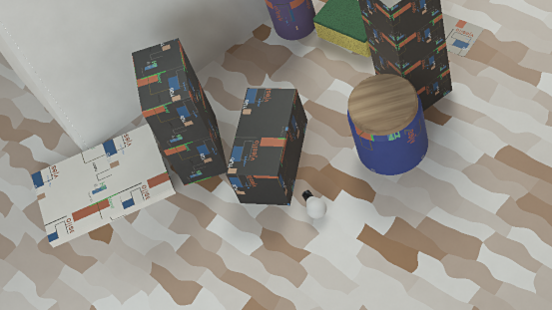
Operator: Compute the depth of the jar at <387, 124> in camera coordinates. Measure in metres. Answer in JSON.
Robot: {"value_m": 1.15}
Operator: How far does the camera sit from the sponge at <342, 24> (metres)? Answer in JSON.
Robot: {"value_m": 1.33}
Operator: Give me the depth of the book at <102, 184>. Measure in metres. Answer in JSON.
Robot: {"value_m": 1.31}
Operator: What's the range from the camera to the box at <179, 112> (metres)? Answer in JSON.
Robot: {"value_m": 1.17}
Operator: Find the depth of point <4, 75>. Measure in metres. Answer in JSON.
Robot: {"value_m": 1.48}
Operator: Straight-line distance, point <4, 75> to the sponge at <342, 24> (metres)? Answer in JSON.
Robot: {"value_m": 0.51}
Operator: Please report the distance between the lens and point <317, 65>. Measure in metres. Answer in JSON.
Robot: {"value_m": 1.35}
